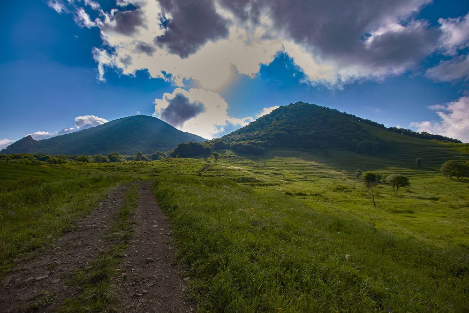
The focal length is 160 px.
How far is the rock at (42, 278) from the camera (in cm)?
441.0
